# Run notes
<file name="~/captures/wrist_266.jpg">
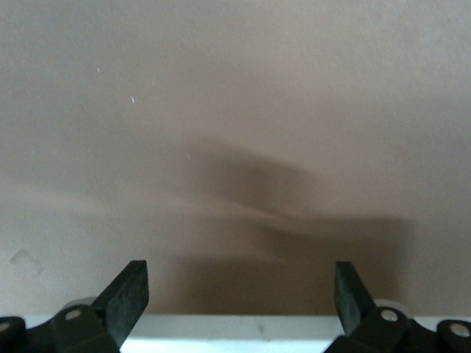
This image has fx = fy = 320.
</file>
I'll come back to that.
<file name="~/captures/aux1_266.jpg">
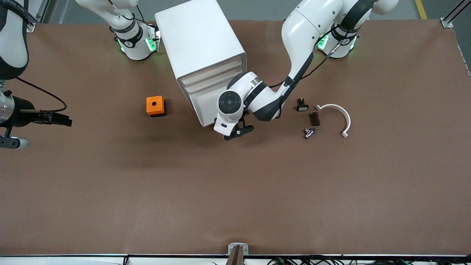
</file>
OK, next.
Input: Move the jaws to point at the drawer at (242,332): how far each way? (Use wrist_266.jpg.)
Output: Right 0.1 centimeters, then down 2.6 centimeters
